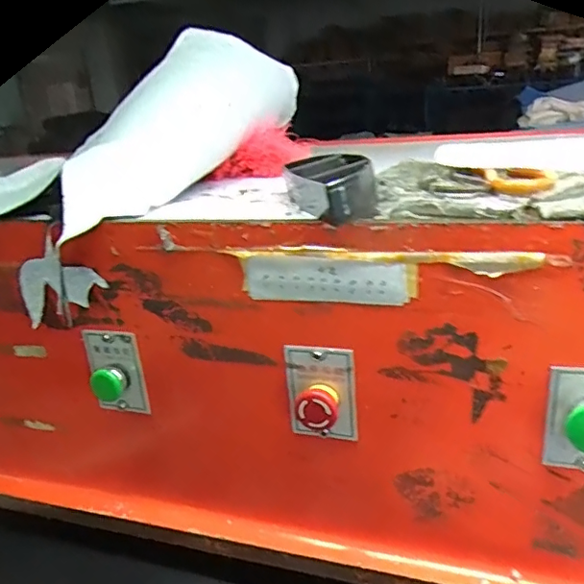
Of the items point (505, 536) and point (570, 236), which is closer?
point (570, 236)

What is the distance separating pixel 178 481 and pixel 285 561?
0.338 m

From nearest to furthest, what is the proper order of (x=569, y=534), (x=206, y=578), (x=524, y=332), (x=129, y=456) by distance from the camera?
1. (x=524, y=332)
2. (x=569, y=534)
3. (x=206, y=578)
4. (x=129, y=456)

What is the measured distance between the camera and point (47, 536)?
61.7 centimetres

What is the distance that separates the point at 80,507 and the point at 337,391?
0.347 m

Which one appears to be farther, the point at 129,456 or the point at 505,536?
the point at 129,456

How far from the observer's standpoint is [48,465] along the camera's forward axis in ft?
2.598

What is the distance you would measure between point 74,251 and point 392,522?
39.0 centimetres

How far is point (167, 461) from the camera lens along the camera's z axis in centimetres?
80.9

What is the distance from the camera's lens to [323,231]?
0.423 metres

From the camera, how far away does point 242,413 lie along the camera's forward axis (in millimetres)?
694

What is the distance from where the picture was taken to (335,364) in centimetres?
46.5

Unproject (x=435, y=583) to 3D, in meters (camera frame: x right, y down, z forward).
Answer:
(0.131, 0.266, 0.499)

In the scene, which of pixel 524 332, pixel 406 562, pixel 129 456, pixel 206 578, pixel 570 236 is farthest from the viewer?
pixel 129 456

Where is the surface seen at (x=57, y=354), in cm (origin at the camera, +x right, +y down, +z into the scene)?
(-25.8, 6.9, 60.1)

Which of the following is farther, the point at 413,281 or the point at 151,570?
the point at 151,570

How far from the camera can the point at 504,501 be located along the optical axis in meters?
0.467

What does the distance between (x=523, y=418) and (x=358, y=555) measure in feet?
0.704

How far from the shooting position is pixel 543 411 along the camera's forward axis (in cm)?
42.3

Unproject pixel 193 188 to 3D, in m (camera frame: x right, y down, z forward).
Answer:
(-0.108, -0.113, 0.597)

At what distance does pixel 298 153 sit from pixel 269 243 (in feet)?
0.860

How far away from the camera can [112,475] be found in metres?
0.822

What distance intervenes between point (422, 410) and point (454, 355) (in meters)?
0.061
